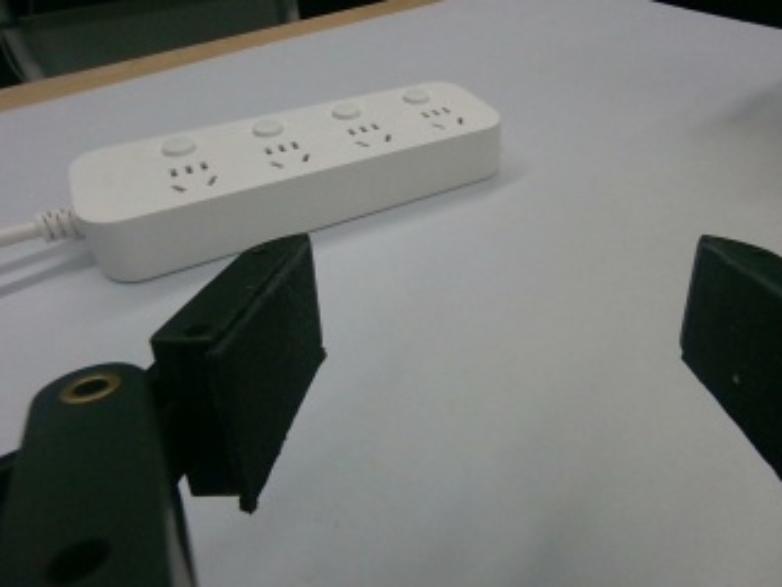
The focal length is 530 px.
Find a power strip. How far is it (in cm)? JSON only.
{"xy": [184, 196], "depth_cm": 22.2}
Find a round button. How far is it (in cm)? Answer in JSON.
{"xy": [177, 147], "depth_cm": 24.7}
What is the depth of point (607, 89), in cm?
41.4
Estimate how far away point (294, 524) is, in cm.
15.3
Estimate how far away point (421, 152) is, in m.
0.266
